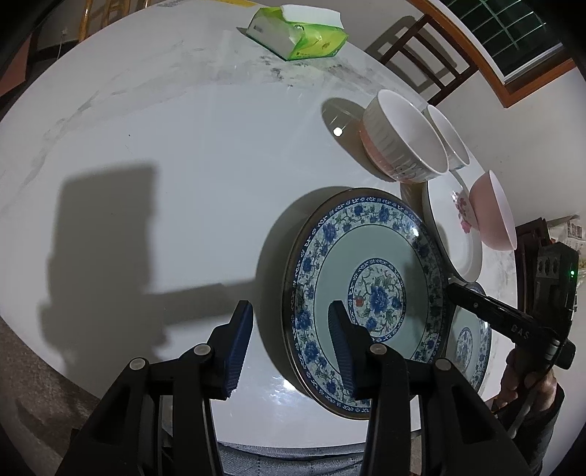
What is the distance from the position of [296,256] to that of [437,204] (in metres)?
0.257

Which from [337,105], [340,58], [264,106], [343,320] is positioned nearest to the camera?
[343,320]

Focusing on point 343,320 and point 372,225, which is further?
point 372,225

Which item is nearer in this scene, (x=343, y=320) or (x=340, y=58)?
(x=343, y=320)

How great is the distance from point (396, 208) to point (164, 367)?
21.5 centimetres

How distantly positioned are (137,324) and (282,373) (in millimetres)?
102

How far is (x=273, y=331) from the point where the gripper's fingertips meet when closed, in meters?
0.028

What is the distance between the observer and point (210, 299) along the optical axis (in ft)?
0.439

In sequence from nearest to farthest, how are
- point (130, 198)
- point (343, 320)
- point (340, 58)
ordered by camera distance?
point (343, 320) < point (130, 198) < point (340, 58)

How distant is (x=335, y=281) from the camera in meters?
0.165

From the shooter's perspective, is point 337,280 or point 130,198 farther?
point 337,280

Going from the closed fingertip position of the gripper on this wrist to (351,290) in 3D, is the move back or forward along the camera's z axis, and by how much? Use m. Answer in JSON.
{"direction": "forward", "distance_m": 0.040}

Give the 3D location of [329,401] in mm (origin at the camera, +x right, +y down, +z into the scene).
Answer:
(26, 103, 126)

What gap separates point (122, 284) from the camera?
112 mm

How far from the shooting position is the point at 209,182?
5.96 inches

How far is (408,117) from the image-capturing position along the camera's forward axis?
222mm

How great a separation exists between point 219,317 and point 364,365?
0.097 m

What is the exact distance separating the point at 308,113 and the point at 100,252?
23.0cm

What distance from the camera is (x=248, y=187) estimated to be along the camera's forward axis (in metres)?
0.163

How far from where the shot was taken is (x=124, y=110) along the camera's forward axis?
13.2cm

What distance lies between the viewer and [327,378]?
137mm

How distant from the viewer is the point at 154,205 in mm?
131

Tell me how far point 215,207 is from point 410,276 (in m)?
0.189

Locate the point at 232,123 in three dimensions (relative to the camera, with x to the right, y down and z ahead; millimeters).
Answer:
(-52, -109, 171)

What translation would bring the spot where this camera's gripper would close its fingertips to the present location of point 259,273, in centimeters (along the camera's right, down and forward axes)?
(-2.2, -1.8, 2.1)

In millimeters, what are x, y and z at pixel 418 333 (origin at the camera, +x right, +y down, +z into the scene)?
(128, 85, 192)

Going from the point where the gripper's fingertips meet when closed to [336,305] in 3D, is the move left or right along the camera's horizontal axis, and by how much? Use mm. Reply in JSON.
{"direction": "right", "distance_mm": 23}
